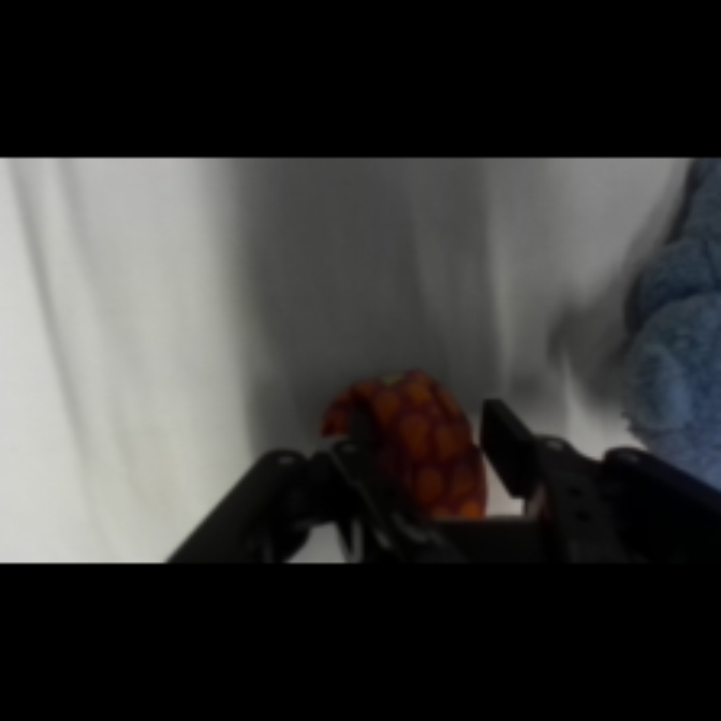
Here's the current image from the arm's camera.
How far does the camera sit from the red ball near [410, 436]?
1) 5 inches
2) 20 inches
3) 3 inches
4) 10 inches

1

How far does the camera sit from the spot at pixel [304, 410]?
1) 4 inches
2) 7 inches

2

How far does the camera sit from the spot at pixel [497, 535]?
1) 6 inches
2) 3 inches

2

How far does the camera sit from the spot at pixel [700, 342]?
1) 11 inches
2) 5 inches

2

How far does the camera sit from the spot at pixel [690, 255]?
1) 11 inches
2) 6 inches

2

